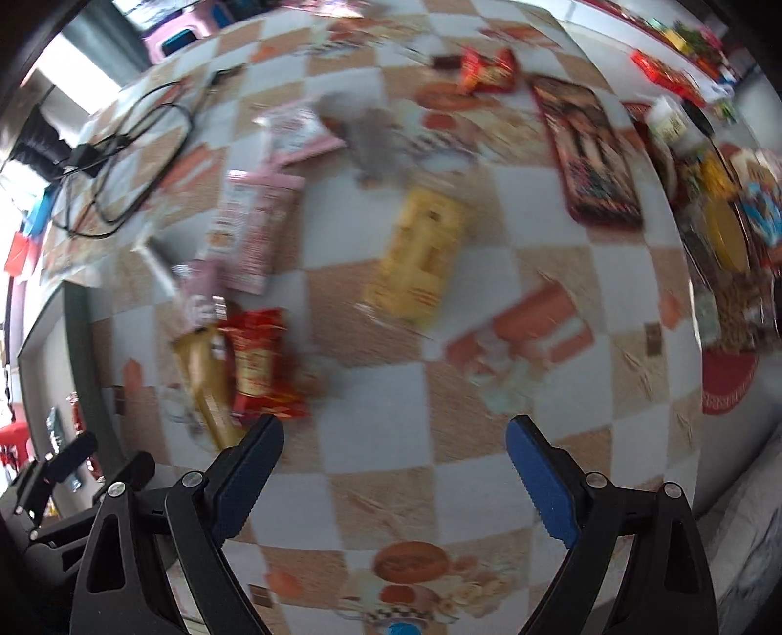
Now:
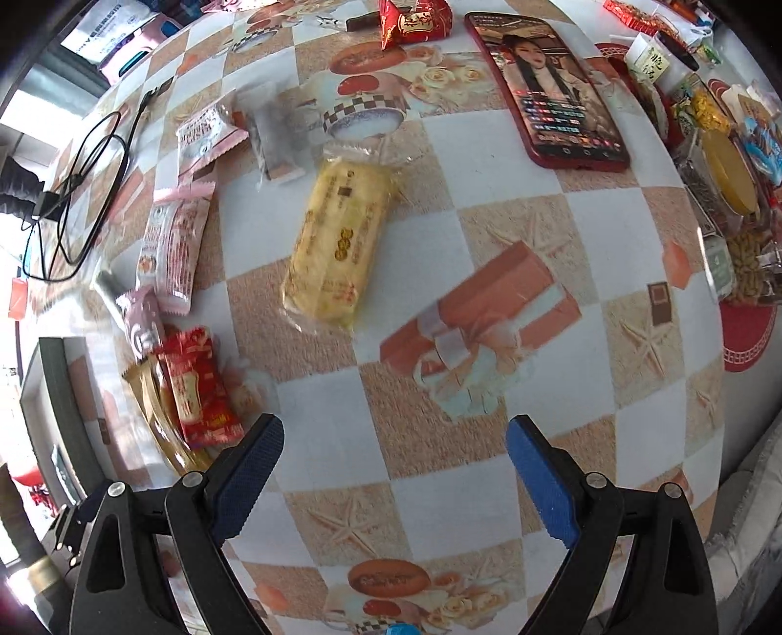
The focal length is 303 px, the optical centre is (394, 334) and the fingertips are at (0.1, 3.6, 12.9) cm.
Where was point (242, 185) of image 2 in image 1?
[328, 186]
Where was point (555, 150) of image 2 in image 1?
[590, 211]
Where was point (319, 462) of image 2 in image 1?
[368, 446]
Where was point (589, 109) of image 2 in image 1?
[617, 178]
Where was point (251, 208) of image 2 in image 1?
[336, 210]
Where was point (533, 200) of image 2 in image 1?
[568, 247]
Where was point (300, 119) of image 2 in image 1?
[387, 140]
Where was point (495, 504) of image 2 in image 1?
[517, 493]
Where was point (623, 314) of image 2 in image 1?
[624, 345]
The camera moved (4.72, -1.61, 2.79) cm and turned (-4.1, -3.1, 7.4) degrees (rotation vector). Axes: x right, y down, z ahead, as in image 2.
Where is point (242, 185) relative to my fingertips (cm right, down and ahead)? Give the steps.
Same point in image 1: (328, 186)
Lens distortion: too large to triangulate
Depth by eye: about 15.9 cm
Right of the camera: about -9.7 cm
Down from the camera: about -9.5 cm
From the fingertips = (right, down, depth) - fingertips = (-9.7, -9.5, 15.9) - (0.1, 3.6, 12.9) = (-9.8, -13.1, 3.0) cm
Would the fingertips close on that exact spot? no
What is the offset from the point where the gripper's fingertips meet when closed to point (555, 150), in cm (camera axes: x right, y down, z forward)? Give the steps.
Same point in image 1: (590, 211)
Lens distortion: too large to triangulate
Depth by eye: about 14.4 cm
Right of the camera: about 10.1 cm
Down from the camera: about -11.5 cm
From the fingertips = (right, down, depth) - fingertips = (10.1, -11.5, 14.4) - (0.1, 3.6, 12.9) = (10.0, -15.1, 1.5) cm
Would the fingertips close on that exact spot? no
